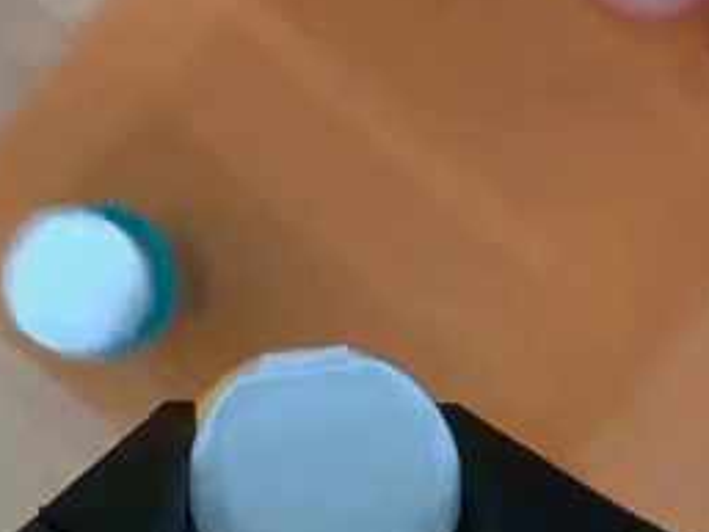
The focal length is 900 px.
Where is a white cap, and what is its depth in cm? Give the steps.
Pixel: (75, 282)
Endpoints: (11, 243), (141, 321)
Size in the image = √((141 - 11)² + (321 - 243)²) = 152 px
Real size ≈ 2.9 cm
Depth = focal length · real size / size in the image = 900 · 2.9 / 152 = 17.2 cm
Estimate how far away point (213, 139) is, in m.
0.269
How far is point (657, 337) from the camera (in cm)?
26.5
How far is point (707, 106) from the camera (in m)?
0.262
